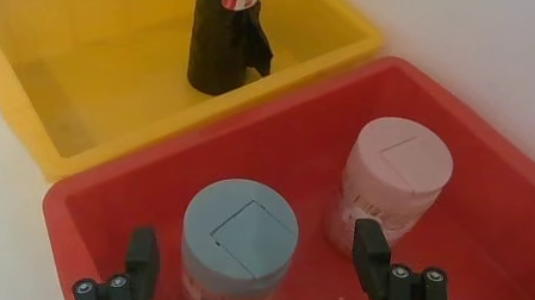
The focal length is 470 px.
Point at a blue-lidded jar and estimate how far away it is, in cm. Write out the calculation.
Position in the image: (237, 237)
Endpoints: (181, 251), (293, 251)
Size in pixels = 293 - 181 = 112 px
True size ≈ 4.6 cm
Depth = focal length × true size / size in pixels = 470 × 4.6 / 112 = 19.3 cm
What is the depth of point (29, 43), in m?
0.348
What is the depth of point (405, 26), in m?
0.331
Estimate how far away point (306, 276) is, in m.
0.273
